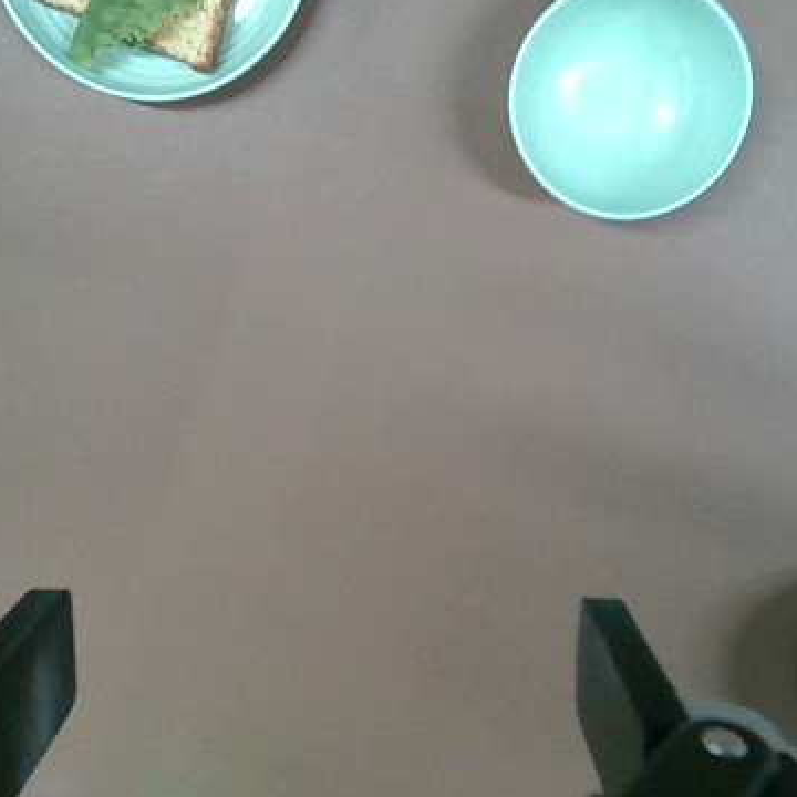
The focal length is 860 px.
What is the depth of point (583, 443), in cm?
57.3
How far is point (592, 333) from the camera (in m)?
0.559
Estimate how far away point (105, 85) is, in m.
0.523
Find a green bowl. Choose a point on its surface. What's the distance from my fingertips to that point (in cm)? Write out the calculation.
Where the fingertips would meet: pixel (327, 643), depth ≈ 16.4 cm
Green bowl: pixel (632, 76), depth ≈ 51.5 cm
Forward = object depth - fingertip depth = 51.5 - 16.4 = 35.1 cm
Right of the fingertips ≈ 16.1 cm
Down from the fingertips ≈ -20.8 cm
Distance = sqrt(forward^2 + right^2 + down^2) = sqrt(35.1^2 + 16.1^2 + (-20.8)^2) = 43.9 cm
